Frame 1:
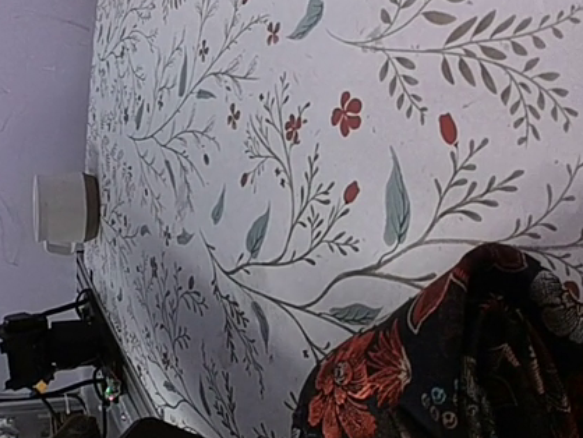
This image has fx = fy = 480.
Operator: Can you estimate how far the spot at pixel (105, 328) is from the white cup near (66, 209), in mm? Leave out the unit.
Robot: 157
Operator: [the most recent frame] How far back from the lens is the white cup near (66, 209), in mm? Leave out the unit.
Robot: 546
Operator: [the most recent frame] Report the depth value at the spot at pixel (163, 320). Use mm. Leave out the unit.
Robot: 363
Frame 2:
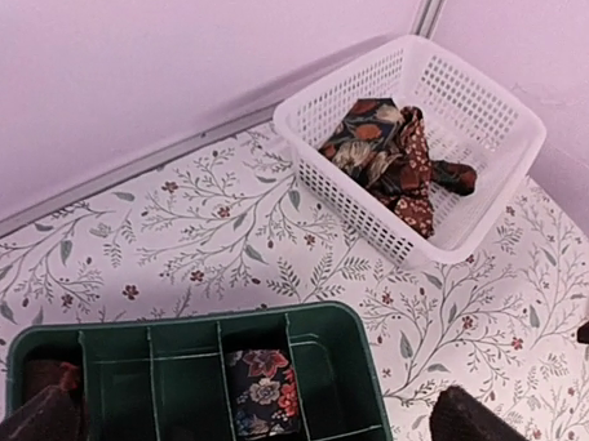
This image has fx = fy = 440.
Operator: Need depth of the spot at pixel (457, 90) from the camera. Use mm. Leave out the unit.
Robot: 636
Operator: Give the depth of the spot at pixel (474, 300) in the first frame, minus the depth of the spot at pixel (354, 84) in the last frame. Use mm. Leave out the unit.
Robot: -471
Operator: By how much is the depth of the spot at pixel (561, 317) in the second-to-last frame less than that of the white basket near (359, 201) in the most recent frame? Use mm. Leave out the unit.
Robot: 330
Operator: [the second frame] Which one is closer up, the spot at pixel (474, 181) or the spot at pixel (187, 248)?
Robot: spot at pixel (187, 248)
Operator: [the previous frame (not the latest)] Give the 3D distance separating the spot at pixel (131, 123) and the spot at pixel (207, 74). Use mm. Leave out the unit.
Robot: 179
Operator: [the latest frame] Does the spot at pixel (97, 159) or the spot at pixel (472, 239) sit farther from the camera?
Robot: spot at pixel (97, 159)
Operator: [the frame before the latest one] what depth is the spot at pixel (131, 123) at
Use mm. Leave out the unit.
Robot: 427
